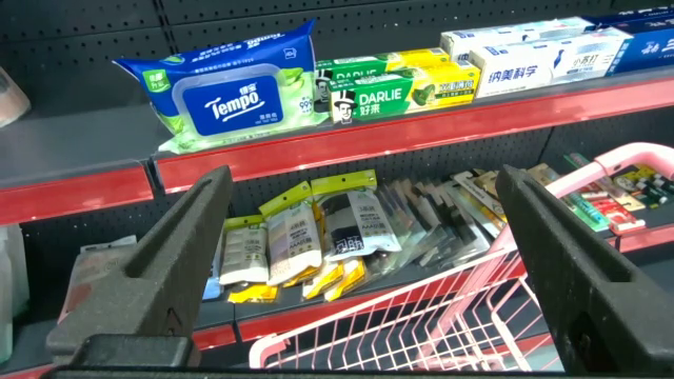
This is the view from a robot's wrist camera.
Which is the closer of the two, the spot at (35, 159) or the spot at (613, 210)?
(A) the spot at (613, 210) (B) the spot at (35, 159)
B
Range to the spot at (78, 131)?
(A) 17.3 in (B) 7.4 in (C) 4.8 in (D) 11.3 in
A
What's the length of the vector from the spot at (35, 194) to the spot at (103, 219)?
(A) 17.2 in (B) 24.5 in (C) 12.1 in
A
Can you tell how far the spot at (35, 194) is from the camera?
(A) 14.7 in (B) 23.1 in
A
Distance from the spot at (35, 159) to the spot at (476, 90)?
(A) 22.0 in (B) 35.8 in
A
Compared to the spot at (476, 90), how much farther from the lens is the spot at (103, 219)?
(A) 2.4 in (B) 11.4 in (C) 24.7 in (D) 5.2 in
B
